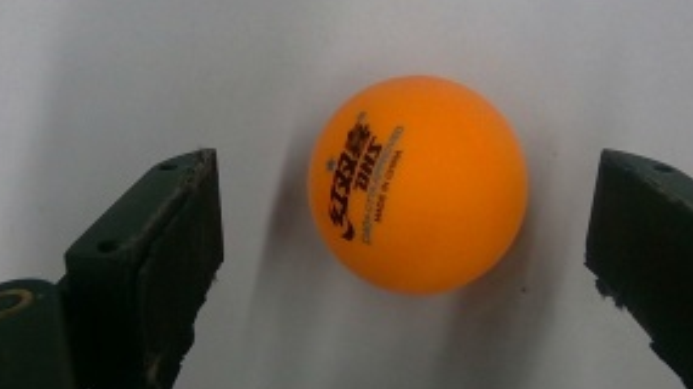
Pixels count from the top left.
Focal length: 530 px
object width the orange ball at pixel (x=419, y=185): 3.5 centimetres.
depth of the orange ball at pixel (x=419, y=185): 8.5 centimetres.
